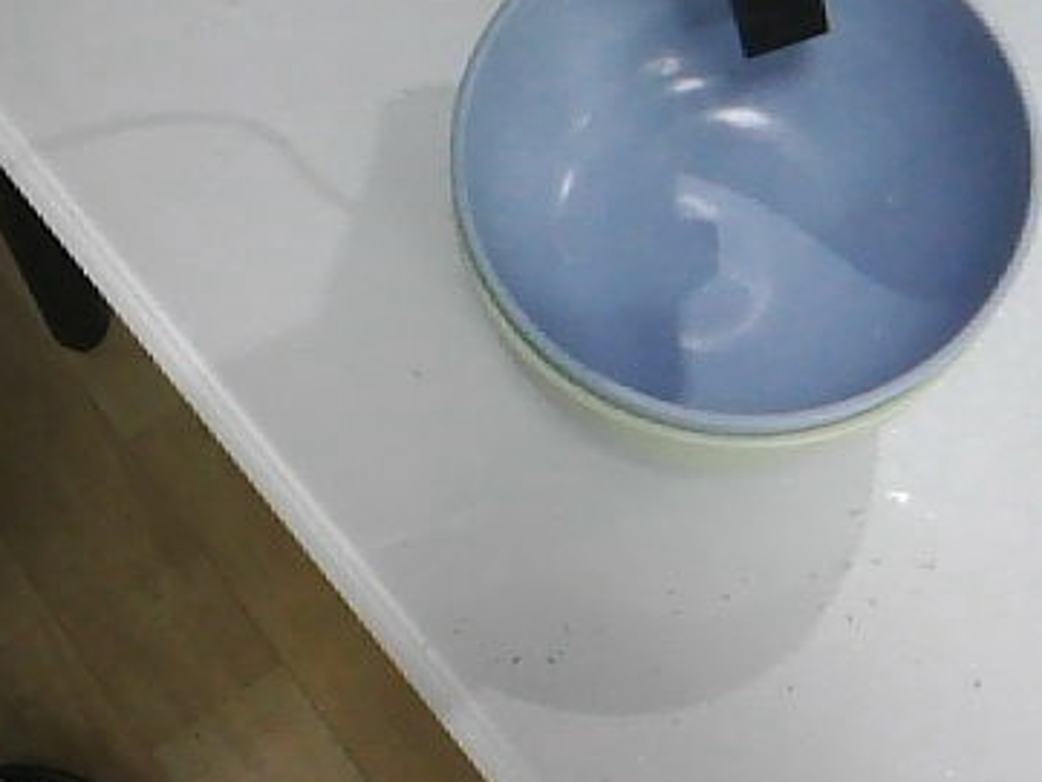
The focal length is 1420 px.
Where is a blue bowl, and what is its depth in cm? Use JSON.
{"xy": [737, 246], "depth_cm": 38.5}
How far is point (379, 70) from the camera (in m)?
0.427
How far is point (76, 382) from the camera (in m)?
1.268
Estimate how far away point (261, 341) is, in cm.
39.5
